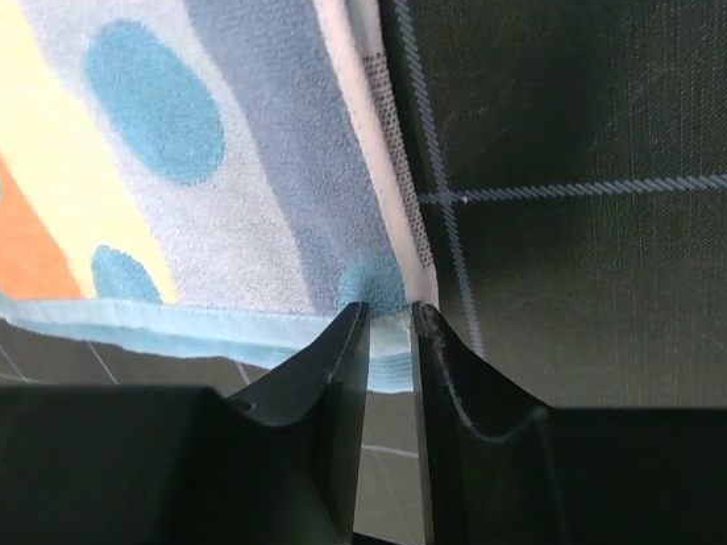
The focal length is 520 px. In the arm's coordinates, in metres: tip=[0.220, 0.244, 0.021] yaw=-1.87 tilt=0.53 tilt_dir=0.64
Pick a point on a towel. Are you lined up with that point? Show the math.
Towel: at (192, 178)
Where the gripper would land: (395, 310)
Offset right in the image ≈ -0.070 m
Offset up in the image ≈ 0.030 m
Image right, in the arm's axes = (cos(yaw), sin(yaw)) = (cos(-1.87), sin(-1.87)) = (-0.295, -0.956)
Image up, in the arm's axes = (-sin(yaw), cos(yaw)) = (0.956, -0.295)
Move = offset right × image right + offset up × image up = -0.070 × (-0.295, -0.956) + 0.030 × (0.956, -0.295) = (0.049, 0.058) m
New position = tip + move = (0.220, 0.244) + (0.049, 0.058) = (0.269, 0.302) m
Distance to move = √(0.049² + 0.058²) = 0.076 m
Lined up (within 0.02 m)? 0.076 ≥ 0.02, so no
